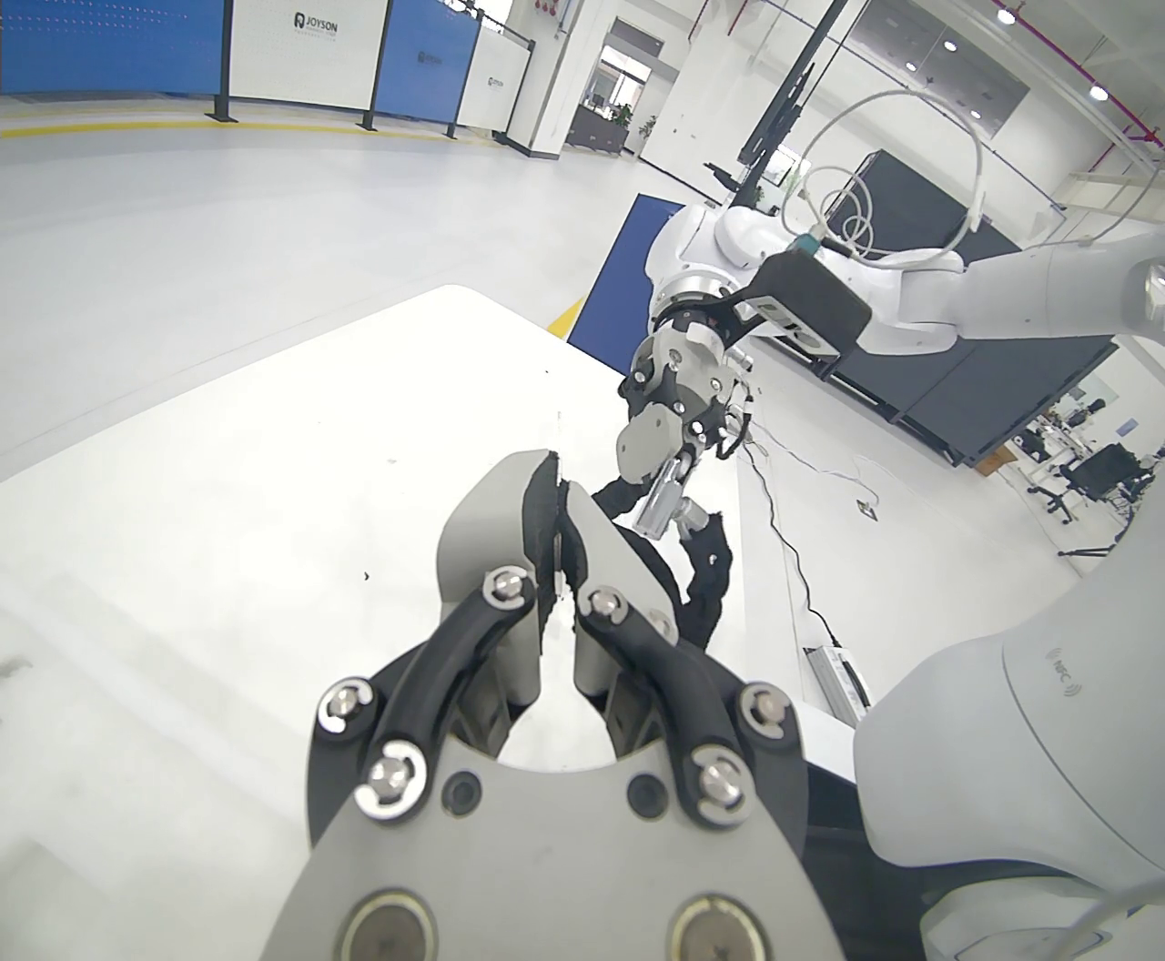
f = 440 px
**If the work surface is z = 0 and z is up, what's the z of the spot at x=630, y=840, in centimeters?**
It's 25.3 cm up.

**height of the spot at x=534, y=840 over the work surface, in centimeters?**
It's 24.9 cm up.

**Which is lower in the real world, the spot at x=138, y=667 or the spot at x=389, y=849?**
The spot at x=138, y=667 is lower.

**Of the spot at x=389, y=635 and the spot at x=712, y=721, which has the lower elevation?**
The spot at x=389, y=635 is lower.

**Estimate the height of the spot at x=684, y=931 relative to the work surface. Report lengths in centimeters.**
Its height is 25.7 cm.

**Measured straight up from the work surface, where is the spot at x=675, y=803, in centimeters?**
It's 25.5 cm up.

